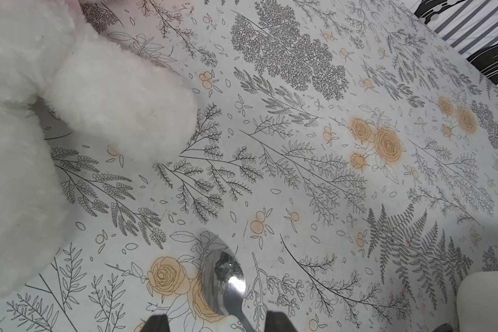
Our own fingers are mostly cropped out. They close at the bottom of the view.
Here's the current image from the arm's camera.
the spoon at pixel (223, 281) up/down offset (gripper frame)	0.070 m down
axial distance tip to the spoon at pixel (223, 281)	0.082 m
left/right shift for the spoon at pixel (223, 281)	0.007 m to the right
